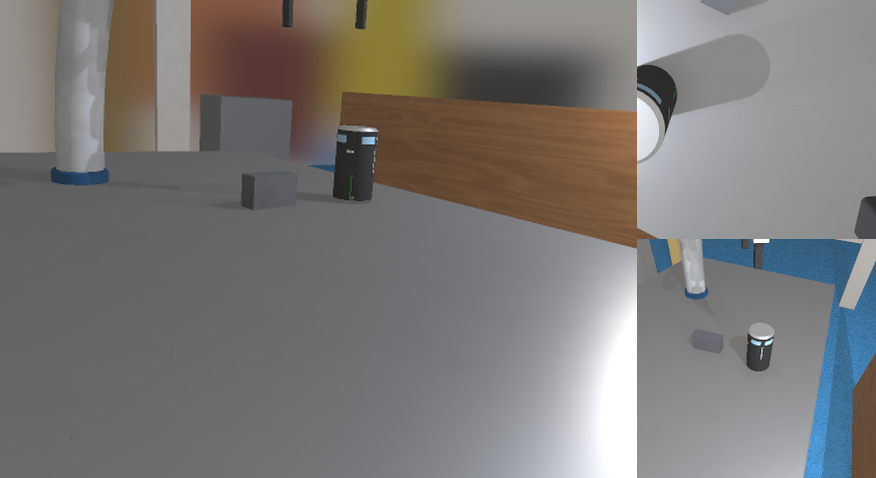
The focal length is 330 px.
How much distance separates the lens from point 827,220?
0.448 meters

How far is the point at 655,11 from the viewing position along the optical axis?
12.95 inches

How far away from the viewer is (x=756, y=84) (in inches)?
14.60

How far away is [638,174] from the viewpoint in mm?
385
